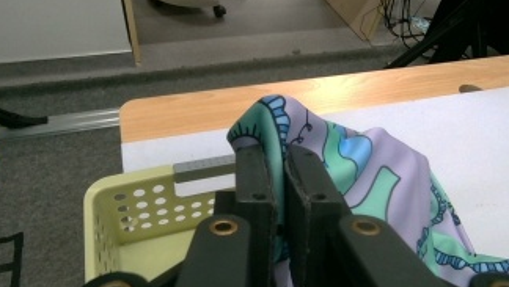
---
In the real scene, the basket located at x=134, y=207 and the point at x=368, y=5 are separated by 1744 millimetres, point to point.
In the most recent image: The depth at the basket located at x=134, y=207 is 273 millimetres.
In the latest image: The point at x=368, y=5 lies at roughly 1714 millimetres from the camera.
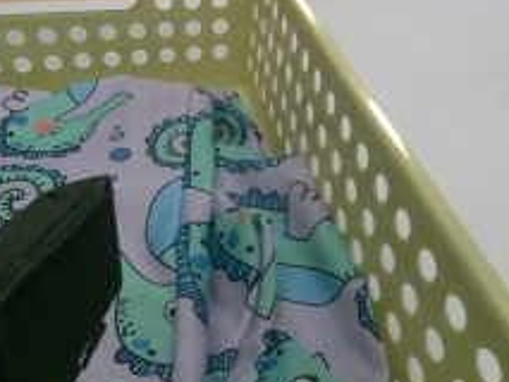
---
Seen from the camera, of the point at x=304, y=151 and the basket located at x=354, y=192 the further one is the point at x=304, y=151.
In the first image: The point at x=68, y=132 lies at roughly 1157 millimetres from the camera.
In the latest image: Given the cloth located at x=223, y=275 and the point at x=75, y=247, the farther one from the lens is the cloth located at x=223, y=275.
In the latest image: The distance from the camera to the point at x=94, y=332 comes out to 85 millimetres.
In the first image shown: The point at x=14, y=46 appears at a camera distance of 1182 millimetres.
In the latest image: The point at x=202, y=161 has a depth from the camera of 223 millimetres.
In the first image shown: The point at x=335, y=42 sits 1750 millimetres from the camera.
